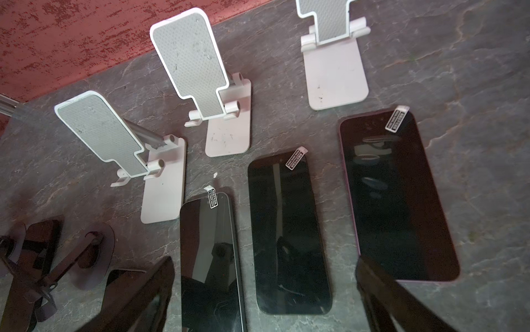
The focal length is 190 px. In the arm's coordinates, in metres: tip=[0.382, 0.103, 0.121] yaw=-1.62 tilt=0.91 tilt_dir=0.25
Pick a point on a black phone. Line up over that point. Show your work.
Black phone: pixel (293, 291)
Spot straight below the gripper: (296, 254)
Offset right in the picture ≈ -0.005 m
Offset up in the picture ≈ -0.029 m
Picture right, in the arm's axes = (cos(yaw), sin(yaw)) = (cos(-1.62), sin(-1.62)) = (-0.049, -0.999)
Picture up, in the arm's axes = (-sin(yaw), cos(yaw)) = (0.999, -0.049)
Move = offset right × picture right + offset up × picture up = -0.005 × (-0.049, -0.999) + (-0.029) × (0.999, -0.049) = (-0.029, 0.006) m
Goal = tip + move = (0.382, 0.103) + (-0.029, 0.006) = (0.353, 0.109) m
Length of the move = √((-0.029)² + 0.006²) = 0.030 m
Already lined up (within 0.02 m)? 0.030 ≥ 0.02, so no
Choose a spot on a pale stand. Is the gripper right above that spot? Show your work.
Pale stand: pixel (114, 137)
Spot straight below the gripper: (296, 254)
Offset right in the picture ≈ -0.171 m
Offset up in the picture ≈ 0.111 m
Picture right, in the arm's axes = (cos(yaw), sin(yaw)) = (cos(-1.62), sin(-1.62)) = (-0.049, -0.999)
Picture up, in the arm's axes = (-sin(yaw), cos(yaw)) = (0.999, -0.049)
Move = offset right × picture right + offset up × picture up = -0.171 × (-0.049, -0.999) + 0.111 × (0.999, -0.049) = (0.119, 0.165) m
Goal = tip + move = (0.382, 0.103) + (0.119, 0.165) = (0.501, 0.268) m
Length of the move = √(0.119² + 0.165²) = 0.203 m
Lined up (within 0.02 m)? 0.203 ≥ 0.02, so no
